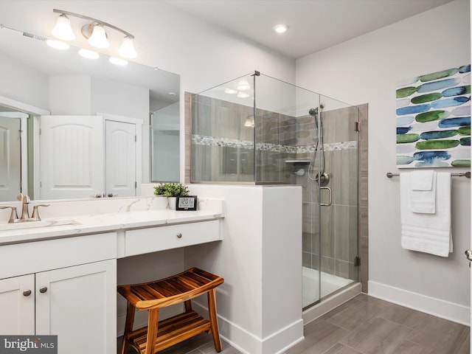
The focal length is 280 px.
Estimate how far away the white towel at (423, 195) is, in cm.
228.7
